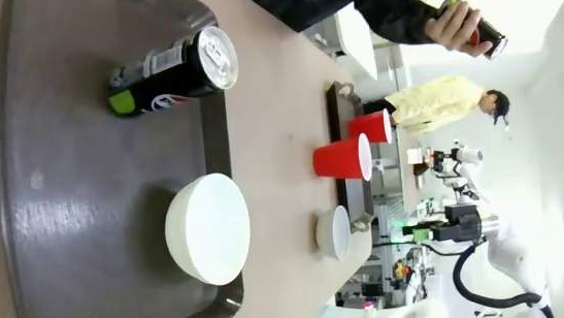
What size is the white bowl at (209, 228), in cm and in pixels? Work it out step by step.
True size: about 10.7 cm
Edges: (207, 175), (207, 283)
Size in pixels = 283 - 175 = 108 px
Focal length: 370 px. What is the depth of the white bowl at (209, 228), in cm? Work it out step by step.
Depth = focal length * true size / size in pixels = 370 * 10.7 / 108 = 36.7 cm
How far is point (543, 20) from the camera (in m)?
2.701
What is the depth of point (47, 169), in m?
0.271
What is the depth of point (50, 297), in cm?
26.6
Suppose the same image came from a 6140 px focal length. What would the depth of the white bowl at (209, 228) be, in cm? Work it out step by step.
Depth = focal length * true size / size in pixels = 6140 * 10.7 / 108 = 608.3 cm
